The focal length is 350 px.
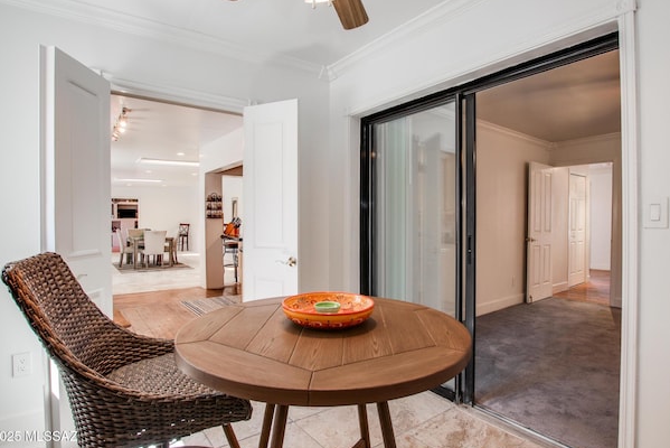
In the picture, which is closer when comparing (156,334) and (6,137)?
(6,137)

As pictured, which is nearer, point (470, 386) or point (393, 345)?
point (393, 345)

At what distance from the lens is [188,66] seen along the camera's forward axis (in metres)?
2.57

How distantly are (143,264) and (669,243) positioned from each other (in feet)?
32.4

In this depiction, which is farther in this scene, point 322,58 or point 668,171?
point 322,58

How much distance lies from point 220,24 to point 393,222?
1945 millimetres

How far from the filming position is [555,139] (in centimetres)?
550

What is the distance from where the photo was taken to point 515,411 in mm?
2246

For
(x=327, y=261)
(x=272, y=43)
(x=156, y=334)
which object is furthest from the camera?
(x=156, y=334)

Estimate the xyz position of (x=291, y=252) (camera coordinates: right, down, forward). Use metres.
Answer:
(-0.32, 0.21, 2.64)

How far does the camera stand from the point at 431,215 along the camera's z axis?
8.70 ft

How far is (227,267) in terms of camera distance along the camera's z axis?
8.92 metres

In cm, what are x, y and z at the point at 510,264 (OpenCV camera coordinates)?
(246, 57, 492)

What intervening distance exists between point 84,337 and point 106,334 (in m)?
0.11

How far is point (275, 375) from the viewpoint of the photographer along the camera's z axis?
0.88 metres

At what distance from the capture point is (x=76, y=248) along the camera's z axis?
193cm

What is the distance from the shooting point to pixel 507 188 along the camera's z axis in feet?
16.0

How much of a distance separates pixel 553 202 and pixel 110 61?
19.6 feet

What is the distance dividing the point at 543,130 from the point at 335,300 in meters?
4.89

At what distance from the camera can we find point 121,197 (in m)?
13.2

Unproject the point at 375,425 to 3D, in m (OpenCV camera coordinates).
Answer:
(0.24, 1.18, 2.08)

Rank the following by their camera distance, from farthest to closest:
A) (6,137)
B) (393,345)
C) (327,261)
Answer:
1. (327,261)
2. (6,137)
3. (393,345)

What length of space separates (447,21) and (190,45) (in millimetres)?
1804
